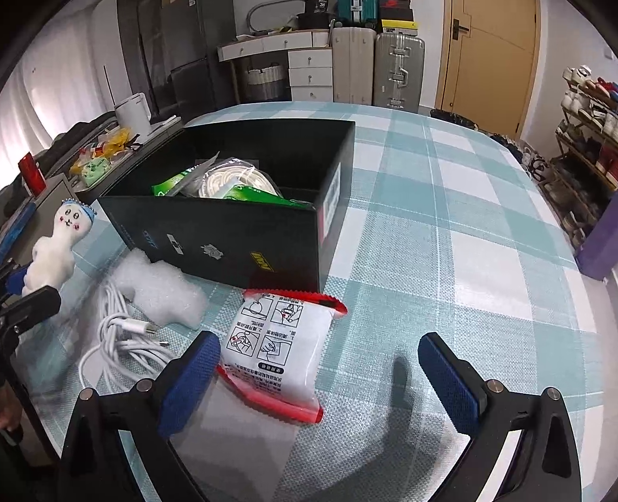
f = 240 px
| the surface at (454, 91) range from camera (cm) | 153.1 |
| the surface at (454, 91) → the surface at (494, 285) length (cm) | 232.2 |
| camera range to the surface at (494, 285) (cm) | 14.6 |
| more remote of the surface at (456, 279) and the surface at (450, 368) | surface at (456, 279) |
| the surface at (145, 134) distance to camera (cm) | 79.6 |
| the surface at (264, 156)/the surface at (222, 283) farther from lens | surface at (264, 156) |
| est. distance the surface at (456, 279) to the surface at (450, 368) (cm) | 9.9 |
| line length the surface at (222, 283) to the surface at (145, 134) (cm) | 106.4 |
